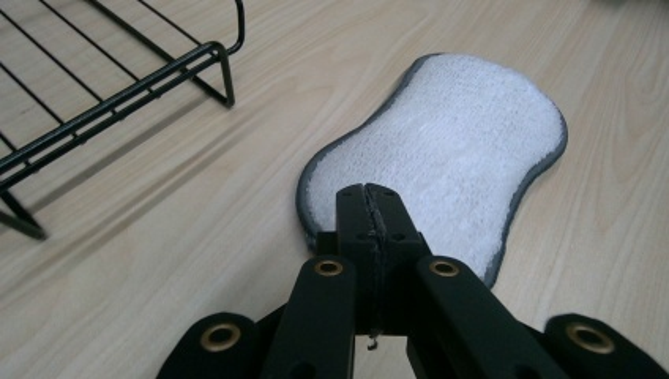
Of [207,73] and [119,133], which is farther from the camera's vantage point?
[207,73]

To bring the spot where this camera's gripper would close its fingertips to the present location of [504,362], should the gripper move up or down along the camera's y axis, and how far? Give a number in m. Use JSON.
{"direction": "down", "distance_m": 0.018}

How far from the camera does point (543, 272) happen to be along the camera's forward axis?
163mm

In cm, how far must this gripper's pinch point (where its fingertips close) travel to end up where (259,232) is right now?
6.5

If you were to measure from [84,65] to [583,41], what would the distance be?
0.350m

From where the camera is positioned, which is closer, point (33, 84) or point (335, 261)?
point (335, 261)

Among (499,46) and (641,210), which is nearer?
(641,210)

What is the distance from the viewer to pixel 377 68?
0.730 ft

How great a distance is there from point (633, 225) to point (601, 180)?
0.028 meters

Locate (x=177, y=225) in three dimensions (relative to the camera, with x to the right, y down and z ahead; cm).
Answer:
(-7.1, 1.6, 15.5)

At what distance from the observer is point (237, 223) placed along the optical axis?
0.520 ft

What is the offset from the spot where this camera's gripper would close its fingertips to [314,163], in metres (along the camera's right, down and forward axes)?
(-0.020, -0.019, 0.058)

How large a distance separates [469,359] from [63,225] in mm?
171

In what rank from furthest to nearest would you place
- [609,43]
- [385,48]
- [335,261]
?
[609,43], [385,48], [335,261]

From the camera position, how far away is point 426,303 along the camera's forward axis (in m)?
0.066

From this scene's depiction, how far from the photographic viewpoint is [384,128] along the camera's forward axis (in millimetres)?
182

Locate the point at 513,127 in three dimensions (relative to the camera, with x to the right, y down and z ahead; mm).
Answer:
(100, -34, 187)

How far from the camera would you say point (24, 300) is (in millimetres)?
133

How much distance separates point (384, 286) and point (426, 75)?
0.163m

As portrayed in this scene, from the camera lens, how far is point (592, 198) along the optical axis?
188 mm

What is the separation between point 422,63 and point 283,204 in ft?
0.418

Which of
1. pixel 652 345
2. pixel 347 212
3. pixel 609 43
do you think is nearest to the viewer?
pixel 347 212

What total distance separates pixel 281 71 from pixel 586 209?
0.191 m

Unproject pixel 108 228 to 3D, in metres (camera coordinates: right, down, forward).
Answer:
(-0.100, 0.018, 0.151)

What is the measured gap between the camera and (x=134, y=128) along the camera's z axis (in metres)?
0.179

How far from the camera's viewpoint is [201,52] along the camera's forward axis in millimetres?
148

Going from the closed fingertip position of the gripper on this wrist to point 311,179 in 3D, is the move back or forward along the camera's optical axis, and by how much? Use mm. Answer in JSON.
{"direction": "forward", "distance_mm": 53}
